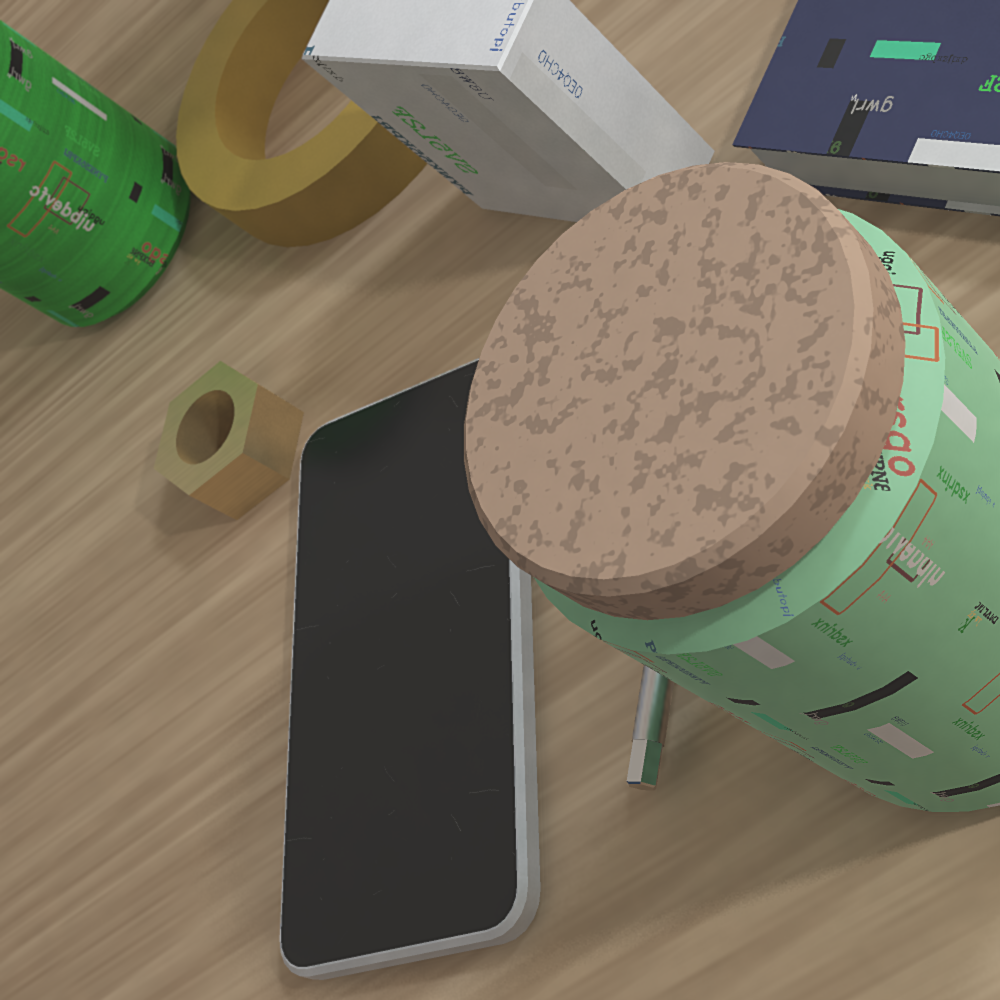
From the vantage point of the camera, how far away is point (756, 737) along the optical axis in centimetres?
37.6

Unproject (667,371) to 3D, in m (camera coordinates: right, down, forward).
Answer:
(0.026, -0.020, 0.261)

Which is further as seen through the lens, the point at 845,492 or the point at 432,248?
the point at 432,248

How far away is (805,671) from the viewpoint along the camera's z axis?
0.269 meters

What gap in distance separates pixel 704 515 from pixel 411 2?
22.2 centimetres

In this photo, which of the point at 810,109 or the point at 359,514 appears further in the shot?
the point at 359,514

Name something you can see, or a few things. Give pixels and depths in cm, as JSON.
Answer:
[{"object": "nut", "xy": [245, 450], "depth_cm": 49.2}, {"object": "phone", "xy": [405, 701], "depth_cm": 43.2}]

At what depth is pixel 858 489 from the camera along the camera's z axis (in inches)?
9.72

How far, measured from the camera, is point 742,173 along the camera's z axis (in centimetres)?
26.7

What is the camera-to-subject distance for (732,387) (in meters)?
0.252

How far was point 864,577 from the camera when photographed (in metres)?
0.253

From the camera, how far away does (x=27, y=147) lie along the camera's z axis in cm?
53.6

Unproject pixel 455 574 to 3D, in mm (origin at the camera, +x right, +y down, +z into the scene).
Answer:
(-12, 19, 439)

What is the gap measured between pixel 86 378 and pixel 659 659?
1.215 ft

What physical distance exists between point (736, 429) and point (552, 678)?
178 millimetres

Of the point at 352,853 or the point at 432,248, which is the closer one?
the point at 352,853

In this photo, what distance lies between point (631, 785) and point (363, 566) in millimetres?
116

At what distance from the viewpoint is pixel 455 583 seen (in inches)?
17.22
